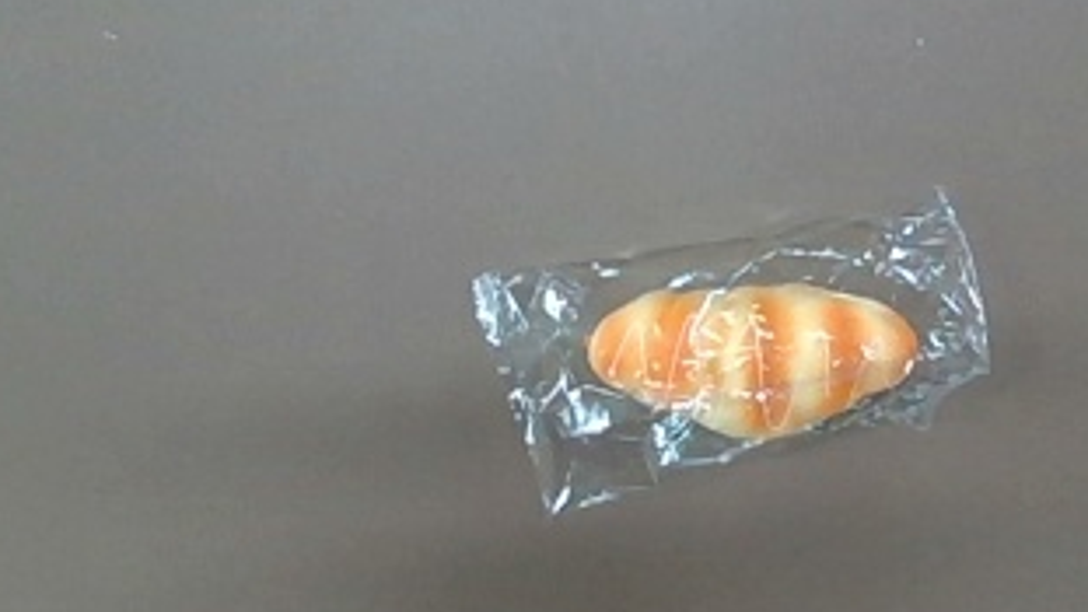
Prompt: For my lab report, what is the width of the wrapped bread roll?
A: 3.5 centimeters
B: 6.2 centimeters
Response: B: 6.2 centimeters

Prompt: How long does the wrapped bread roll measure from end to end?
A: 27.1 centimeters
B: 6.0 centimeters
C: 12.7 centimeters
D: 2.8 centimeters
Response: C: 12.7 centimeters

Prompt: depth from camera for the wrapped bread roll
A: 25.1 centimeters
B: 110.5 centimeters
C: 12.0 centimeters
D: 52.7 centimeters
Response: D: 52.7 centimeters

